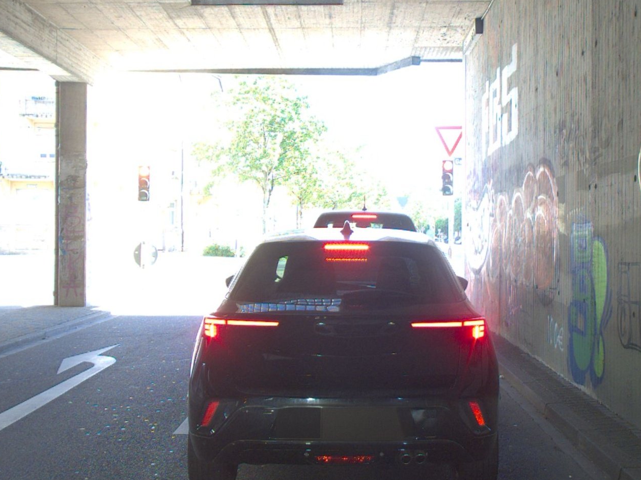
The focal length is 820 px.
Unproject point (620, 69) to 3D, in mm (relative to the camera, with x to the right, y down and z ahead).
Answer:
(2453, -1328, 6549)

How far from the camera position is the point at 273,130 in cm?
5466

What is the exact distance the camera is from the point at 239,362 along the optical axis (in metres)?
4.32

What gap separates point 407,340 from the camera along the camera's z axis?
4.28m

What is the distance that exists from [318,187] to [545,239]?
2426 inches

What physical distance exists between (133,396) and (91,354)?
2.86 m

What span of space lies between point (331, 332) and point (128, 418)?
315cm

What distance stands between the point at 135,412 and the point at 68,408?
63 centimetres

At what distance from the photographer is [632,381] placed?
6283mm

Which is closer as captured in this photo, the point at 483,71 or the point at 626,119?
the point at 626,119

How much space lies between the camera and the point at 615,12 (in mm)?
6732

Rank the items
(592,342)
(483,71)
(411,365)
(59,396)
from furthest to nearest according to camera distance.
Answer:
(483,71), (59,396), (592,342), (411,365)

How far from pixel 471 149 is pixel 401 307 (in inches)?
430

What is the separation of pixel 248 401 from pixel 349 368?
0.54 m

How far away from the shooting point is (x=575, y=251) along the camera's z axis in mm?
7979

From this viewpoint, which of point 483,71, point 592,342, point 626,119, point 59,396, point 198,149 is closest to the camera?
point 626,119

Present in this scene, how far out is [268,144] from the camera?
58.9 m

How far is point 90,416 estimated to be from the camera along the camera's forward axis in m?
6.98

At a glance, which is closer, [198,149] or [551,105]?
[551,105]

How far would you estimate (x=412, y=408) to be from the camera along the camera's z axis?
4.37 metres

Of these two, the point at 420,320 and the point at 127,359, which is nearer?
the point at 420,320

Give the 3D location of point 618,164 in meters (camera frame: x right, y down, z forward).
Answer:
(2.48, -0.60, 6.67)

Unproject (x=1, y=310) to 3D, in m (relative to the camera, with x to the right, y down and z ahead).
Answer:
(-5.94, 1.27, 15.91)
